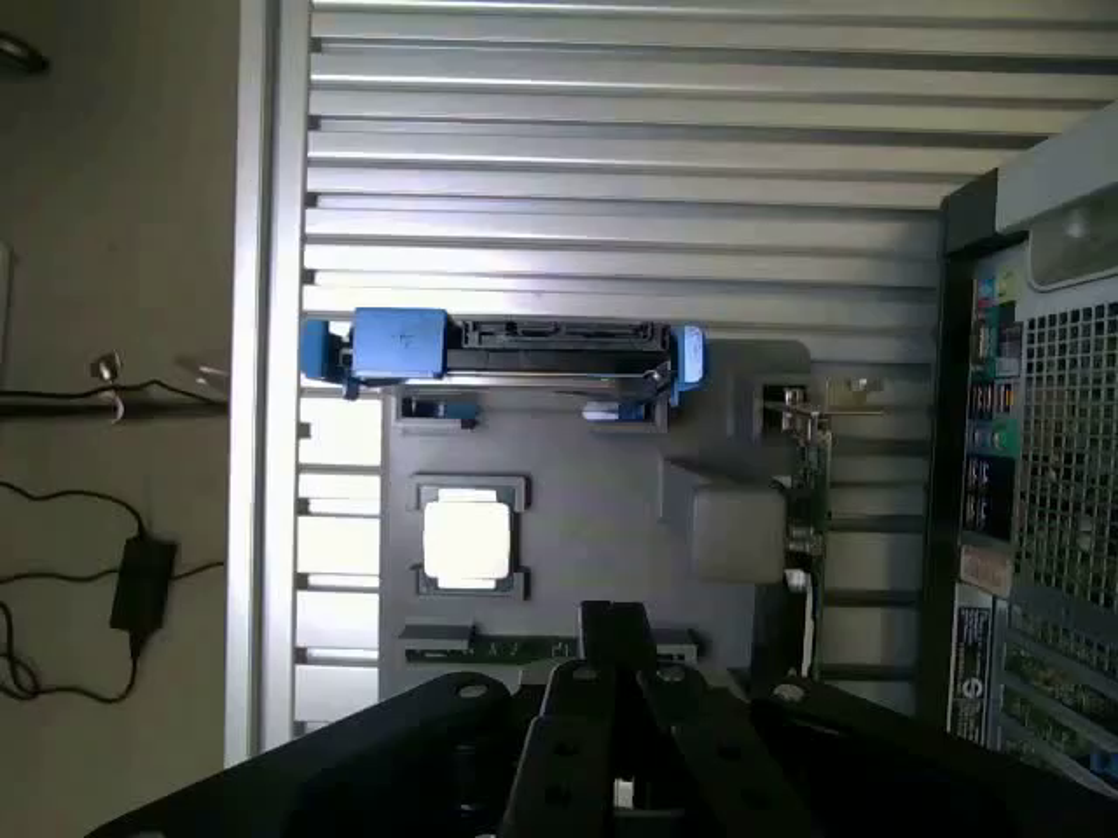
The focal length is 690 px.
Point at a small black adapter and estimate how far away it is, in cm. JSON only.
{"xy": [149, 557], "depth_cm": 119.9}
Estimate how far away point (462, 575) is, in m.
0.34
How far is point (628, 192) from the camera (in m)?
0.36
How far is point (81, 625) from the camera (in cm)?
121.9
